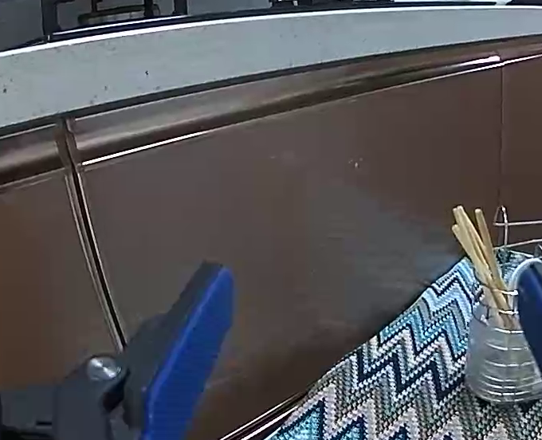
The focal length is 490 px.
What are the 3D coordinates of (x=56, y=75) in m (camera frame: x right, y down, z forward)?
(-0.140, -0.083, 0.280)

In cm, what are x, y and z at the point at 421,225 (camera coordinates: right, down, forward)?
(17.7, 0.9, 56.3)

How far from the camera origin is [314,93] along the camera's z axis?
413 mm

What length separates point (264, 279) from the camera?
1.431 ft

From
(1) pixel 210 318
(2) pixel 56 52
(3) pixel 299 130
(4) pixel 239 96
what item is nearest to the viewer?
(1) pixel 210 318

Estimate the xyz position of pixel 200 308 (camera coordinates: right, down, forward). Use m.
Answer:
(-0.017, 0.021, 0.113)

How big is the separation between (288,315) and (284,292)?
26 mm

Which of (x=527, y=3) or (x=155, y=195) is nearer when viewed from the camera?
(x=155, y=195)

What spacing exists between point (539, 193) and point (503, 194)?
0.505 feet

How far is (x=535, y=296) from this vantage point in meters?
0.103

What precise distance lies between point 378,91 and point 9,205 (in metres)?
0.349

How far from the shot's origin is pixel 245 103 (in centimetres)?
37.5

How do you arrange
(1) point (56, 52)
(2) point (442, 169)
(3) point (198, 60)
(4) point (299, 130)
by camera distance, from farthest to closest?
(2) point (442, 169) > (4) point (299, 130) > (3) point (198, 60) > (1) point (56, 52)

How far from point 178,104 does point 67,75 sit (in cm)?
8.8

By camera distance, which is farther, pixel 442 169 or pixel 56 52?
pixel 442 169

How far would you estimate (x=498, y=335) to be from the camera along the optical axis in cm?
36.3

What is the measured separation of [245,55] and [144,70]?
0.275 feet

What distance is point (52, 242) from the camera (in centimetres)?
31.3

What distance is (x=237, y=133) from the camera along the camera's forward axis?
0.379 meters

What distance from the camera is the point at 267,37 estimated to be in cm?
36.3

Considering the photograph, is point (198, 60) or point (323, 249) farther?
point (323, 249)

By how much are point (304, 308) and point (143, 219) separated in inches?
7.73

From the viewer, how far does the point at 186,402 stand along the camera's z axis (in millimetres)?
101
